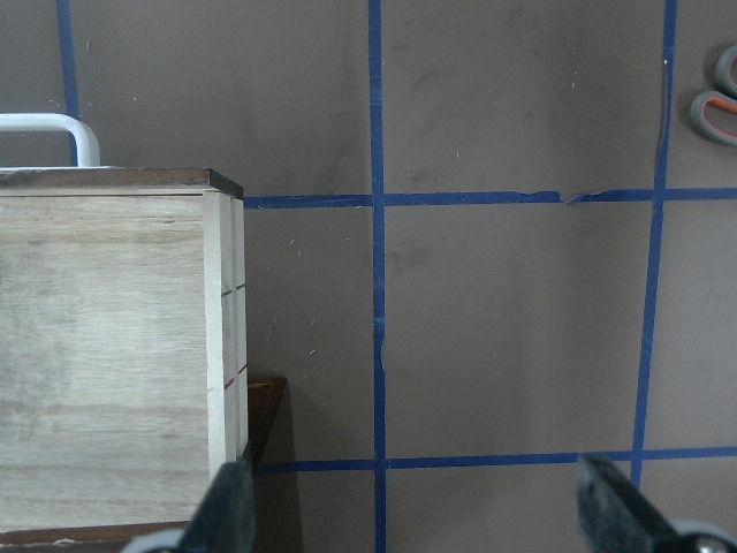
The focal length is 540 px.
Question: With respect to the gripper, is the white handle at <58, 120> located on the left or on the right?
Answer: Left.

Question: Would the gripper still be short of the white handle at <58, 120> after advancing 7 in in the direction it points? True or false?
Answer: True.

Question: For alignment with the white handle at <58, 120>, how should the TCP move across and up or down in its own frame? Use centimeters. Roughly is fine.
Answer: Left 27 cm, up 16 cm.

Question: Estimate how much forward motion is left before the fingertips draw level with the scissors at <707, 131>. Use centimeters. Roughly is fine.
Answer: 30 cm.

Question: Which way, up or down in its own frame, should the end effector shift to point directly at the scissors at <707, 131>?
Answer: Up.

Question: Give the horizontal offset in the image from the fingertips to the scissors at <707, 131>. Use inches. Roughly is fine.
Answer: Right 10 in.

